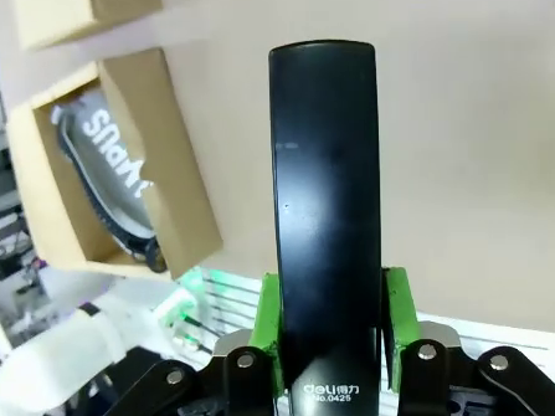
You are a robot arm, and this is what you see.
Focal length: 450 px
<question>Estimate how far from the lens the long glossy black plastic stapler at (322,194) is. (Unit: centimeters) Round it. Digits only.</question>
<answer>11</answer>
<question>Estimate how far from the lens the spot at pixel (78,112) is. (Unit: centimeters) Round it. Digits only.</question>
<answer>52</answer>
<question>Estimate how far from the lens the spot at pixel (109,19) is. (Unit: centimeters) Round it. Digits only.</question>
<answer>40</answer>
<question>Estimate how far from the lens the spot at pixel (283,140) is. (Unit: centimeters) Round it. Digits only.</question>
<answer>12</answer>
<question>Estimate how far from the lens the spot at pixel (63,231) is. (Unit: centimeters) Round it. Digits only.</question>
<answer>58</answer>
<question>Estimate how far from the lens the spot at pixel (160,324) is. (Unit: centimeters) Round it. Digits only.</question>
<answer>79</answer>
